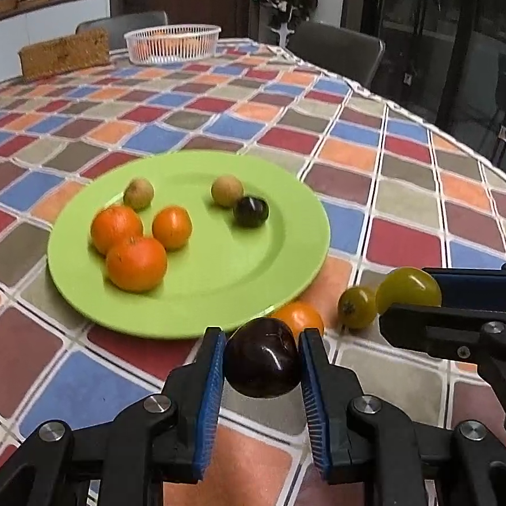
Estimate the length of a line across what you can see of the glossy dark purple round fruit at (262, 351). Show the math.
Real span ~ 2.7 cm
Edge pixels: (262, 317), (262, 398)
Span in the image = 398 - 317 = 81 px
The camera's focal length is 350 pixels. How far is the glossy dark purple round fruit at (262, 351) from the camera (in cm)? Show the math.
Depth = focal length * real span / span in the image = 350 * 2.7 / 81 = 11.7 cm
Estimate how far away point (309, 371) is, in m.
0.100
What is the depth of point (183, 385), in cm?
9.2
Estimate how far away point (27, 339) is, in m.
0.197
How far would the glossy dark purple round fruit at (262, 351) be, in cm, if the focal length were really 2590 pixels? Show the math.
Depth = focal length * real span / span in the image = 2590 * 2.7 / 81 = 86.3 cm
